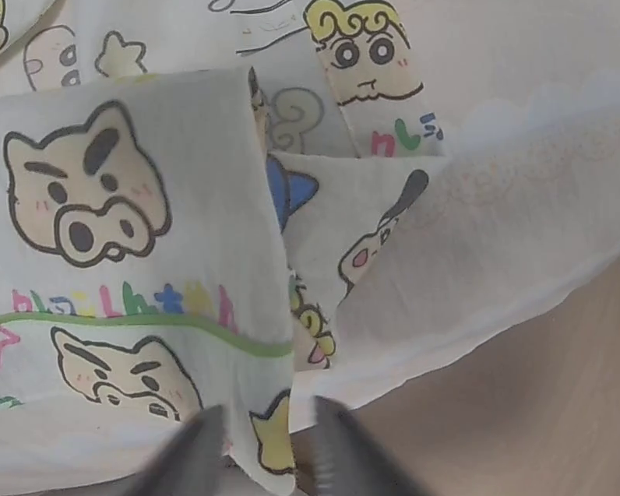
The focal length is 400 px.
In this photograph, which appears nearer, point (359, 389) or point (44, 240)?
point (44, 240)

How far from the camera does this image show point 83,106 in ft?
0.263

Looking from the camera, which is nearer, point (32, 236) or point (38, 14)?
point (32, 236)

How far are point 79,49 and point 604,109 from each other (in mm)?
207

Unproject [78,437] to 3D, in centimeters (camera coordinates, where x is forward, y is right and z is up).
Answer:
(14.4, -9.3, -8.1)

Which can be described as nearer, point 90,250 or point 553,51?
point 90,250

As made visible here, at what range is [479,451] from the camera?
57.0 cm

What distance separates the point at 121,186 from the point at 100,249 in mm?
19

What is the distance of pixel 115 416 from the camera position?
14.3 centimetres

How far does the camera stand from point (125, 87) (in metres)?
0.080

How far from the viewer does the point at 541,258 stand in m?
0.151

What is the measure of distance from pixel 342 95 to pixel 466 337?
0.354 ft

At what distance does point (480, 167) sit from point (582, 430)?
0.675 metres

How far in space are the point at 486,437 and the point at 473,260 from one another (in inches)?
21.64

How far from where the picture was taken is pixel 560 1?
138 millimetres

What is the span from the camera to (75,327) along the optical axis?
0.345ft

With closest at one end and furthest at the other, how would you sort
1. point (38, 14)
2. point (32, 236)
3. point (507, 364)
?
point (32, 236)
point (38, 14)
point (507, 364)

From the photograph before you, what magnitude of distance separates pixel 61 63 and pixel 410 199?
145mm

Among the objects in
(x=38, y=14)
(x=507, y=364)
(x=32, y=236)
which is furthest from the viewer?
(x=507, y=364)

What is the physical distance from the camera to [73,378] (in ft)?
0.376

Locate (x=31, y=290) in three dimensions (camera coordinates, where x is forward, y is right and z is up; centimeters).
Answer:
(10.0, -8.0, -1.4)

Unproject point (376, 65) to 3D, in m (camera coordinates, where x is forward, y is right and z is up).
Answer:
(0.126, 0.023, 0.060)

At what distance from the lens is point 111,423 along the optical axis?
144 mm
